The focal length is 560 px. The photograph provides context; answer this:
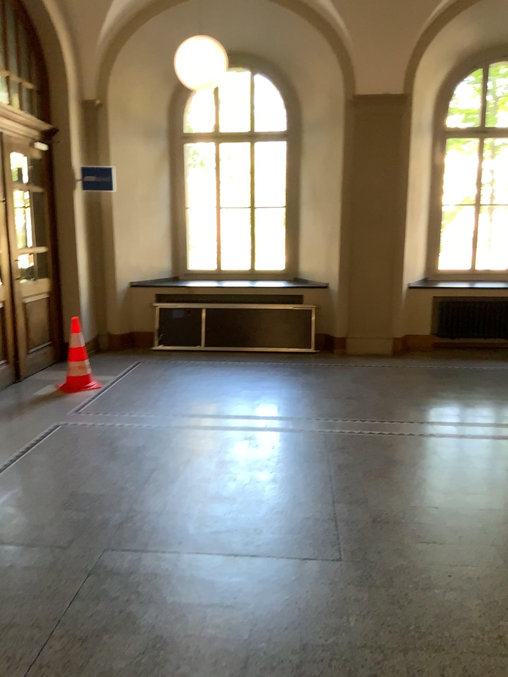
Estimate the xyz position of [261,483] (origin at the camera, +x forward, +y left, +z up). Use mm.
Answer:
(3615, -58, -982)

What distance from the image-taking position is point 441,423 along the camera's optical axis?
4.76 metres

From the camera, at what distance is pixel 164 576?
2.64 m

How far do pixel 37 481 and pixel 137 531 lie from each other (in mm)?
978

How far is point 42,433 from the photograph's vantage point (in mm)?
4461

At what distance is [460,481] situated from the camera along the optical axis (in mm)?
3660

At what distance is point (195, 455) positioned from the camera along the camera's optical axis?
13.4ft

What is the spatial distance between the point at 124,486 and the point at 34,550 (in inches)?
30.5

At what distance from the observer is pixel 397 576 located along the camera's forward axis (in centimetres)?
265

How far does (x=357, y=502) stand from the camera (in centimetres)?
337

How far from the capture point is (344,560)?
2779 mm

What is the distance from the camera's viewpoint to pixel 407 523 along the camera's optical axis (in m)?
3.12

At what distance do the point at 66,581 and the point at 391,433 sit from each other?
2765 mm

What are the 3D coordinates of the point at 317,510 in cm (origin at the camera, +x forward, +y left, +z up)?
(328, -38, -104)

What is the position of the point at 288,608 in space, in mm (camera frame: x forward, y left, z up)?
(2426, -153, -1195)

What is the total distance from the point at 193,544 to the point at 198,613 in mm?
537
